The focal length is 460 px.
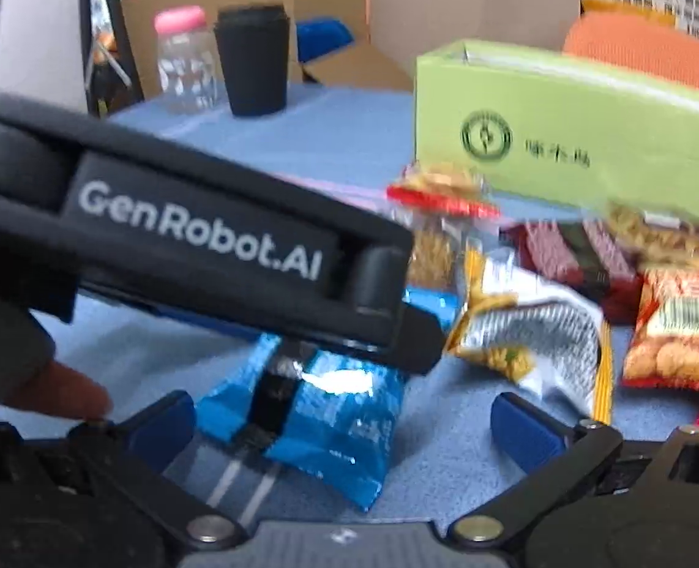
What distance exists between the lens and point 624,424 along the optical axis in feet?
0.50

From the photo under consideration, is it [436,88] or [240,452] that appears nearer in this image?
[240,452]

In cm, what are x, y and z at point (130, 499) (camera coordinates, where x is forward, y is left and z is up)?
(6.1, 3.5, -3.4)

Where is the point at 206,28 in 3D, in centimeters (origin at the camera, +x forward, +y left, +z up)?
(47.9, 17.6, 31.5)

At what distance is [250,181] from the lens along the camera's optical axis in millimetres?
61

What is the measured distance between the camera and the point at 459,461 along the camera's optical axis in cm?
14.7

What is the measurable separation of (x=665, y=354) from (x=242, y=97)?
463 mm

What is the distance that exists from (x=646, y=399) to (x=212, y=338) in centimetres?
19.4

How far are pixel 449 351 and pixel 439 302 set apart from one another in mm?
27

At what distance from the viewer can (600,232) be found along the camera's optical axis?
0.22m

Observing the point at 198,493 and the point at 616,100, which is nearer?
the point at 198,493

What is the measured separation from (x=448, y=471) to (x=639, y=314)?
0.371ft

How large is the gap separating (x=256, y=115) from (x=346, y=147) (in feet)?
0.49

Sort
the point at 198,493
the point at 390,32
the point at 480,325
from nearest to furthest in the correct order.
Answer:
the point at 198,493 → the point at 480,325 → the point at 390,32

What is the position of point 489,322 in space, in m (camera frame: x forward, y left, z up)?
(0.162, -0.052, -0.014)

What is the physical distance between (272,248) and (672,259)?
0.20 m

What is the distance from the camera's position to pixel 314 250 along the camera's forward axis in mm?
66

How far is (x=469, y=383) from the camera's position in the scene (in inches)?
6.92

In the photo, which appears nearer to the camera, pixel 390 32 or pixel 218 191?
pixel 218 191

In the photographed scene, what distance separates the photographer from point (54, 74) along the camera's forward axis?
0.62 m

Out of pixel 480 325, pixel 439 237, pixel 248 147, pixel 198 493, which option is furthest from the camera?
pixel 248 147

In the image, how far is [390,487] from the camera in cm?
14.1

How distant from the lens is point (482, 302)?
0.17 metres
